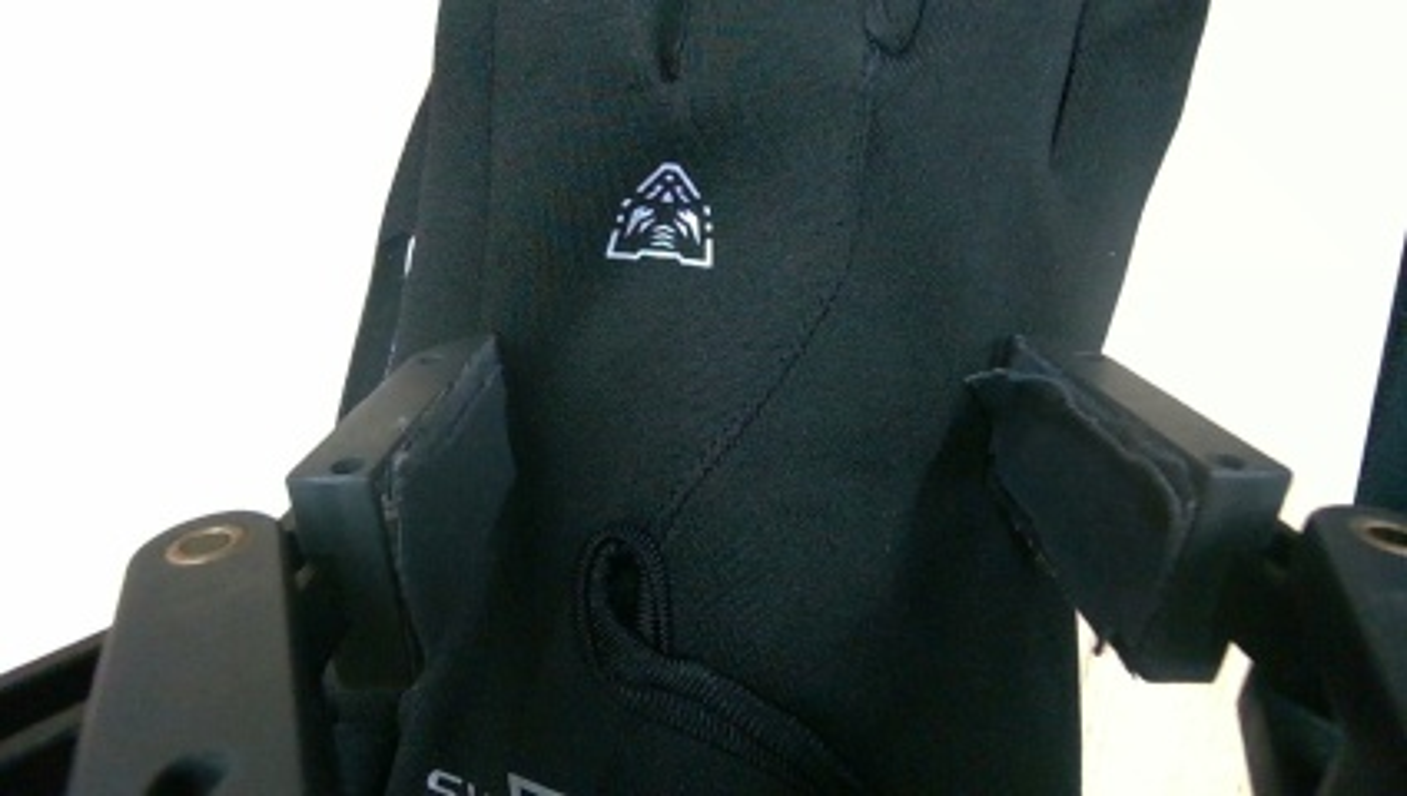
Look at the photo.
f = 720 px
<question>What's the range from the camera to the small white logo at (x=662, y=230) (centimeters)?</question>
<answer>Roughly 9.3 cm.</answer>
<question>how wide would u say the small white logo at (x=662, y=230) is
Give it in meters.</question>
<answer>Roughly 0.012 m.</answer>
